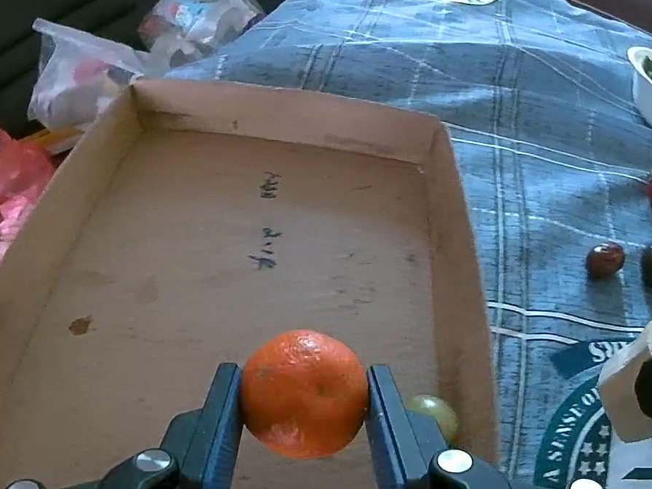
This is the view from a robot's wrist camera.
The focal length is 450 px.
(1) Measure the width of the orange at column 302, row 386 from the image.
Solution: Roughly 1.2in.
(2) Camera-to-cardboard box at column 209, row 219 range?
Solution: The camera is 9.4in from the cardboard box at column 209, row 219.
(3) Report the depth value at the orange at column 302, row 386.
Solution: It's roughly 4.0in from the lens.
